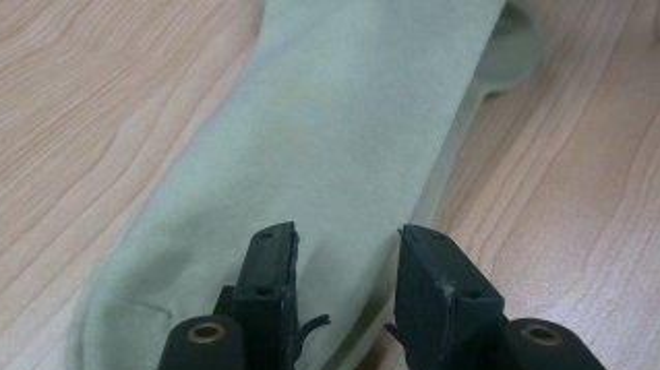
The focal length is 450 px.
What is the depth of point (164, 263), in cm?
10.4
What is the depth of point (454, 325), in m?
0.072
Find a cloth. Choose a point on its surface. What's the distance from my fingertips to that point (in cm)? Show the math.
Where the fingertips would meet: at (344, 278), depth ≈ 11.4 cm
Cloth: at (317, 151), depth ≈ 11.7 cm
Ahead = object depth − fingertip depth = 11.7 − 11.4 = 0.3 cm
Right of the fingertips ≈ -0.7 cm
Down from the fingertips ≈ -3.3 cm
Distance = √(ahead² + right² + down²) = √(0.3² + (-0.7)² + (-3.3)²) = 3.4 cm
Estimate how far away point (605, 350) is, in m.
0.116
